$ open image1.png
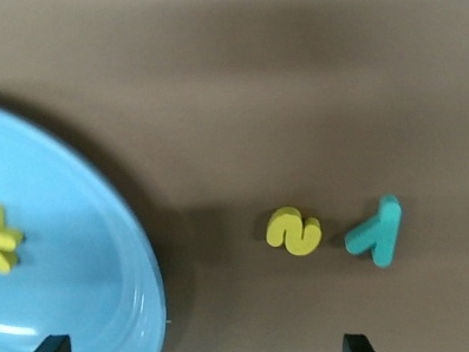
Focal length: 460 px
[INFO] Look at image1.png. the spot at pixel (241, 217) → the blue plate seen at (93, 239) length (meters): 0.073
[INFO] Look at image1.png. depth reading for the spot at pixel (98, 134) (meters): 0.211
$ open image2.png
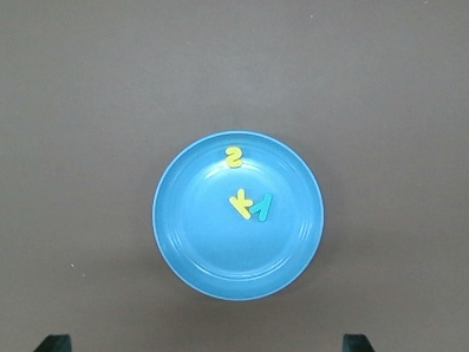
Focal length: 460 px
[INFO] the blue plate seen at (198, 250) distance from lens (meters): 0.548
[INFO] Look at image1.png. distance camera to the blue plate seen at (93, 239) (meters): 0.225
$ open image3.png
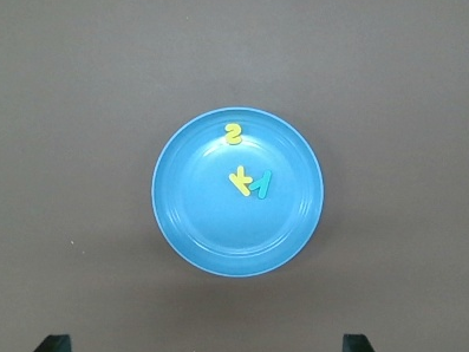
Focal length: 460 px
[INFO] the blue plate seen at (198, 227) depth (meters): 0.548
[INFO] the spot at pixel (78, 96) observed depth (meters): 0.544
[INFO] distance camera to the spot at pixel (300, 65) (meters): 0.539
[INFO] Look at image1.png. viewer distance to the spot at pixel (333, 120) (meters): 0.200
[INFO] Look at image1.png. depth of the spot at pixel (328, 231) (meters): 0.222
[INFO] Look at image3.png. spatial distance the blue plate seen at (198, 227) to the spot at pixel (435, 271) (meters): 0.295
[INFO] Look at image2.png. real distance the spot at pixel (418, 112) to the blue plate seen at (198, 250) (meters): 0.311
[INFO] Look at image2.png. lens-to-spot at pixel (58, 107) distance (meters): 0.549
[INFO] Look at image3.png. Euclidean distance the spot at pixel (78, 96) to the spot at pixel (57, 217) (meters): 0.149
